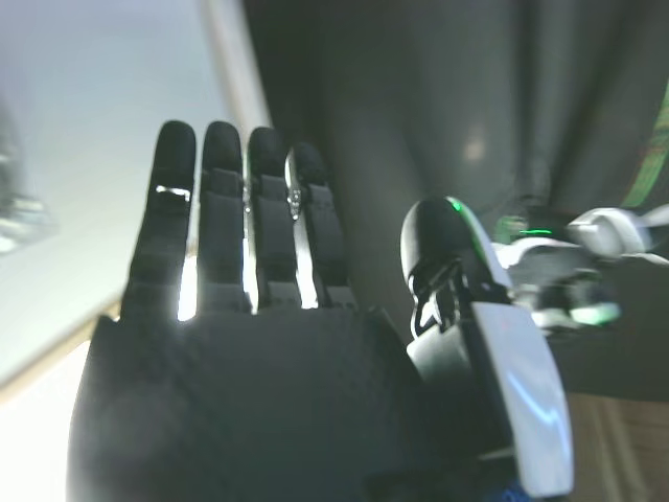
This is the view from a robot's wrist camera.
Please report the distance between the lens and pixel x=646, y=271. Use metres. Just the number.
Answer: 0.712
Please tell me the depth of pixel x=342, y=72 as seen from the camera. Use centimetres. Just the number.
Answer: 70.6
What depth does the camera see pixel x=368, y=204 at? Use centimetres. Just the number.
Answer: 85.6
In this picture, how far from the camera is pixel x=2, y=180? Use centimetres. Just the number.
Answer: 16.1
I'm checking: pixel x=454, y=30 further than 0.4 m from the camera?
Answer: yes
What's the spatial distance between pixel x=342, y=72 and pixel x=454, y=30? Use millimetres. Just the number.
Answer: 233
